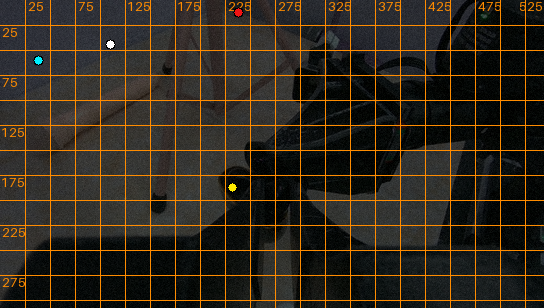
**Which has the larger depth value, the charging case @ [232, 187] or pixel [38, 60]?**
Pixel [38, 60] sits farther back.

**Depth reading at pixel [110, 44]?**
587mm.

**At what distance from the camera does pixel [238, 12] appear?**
About 781mm from the camera.

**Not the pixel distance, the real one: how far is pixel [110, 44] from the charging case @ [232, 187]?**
587mm or so.

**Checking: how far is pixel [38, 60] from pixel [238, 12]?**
I get 492mm.

